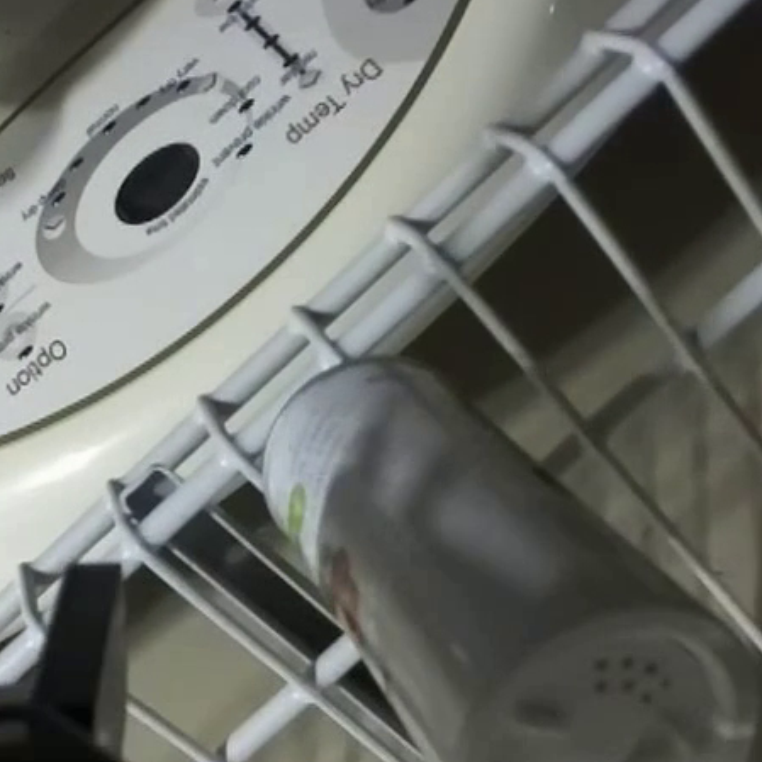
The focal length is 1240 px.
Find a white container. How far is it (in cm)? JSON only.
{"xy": [567, 679], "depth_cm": 14.6}
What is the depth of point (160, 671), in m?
0.250
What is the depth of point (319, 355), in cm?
22.4
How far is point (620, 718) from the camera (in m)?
0.150
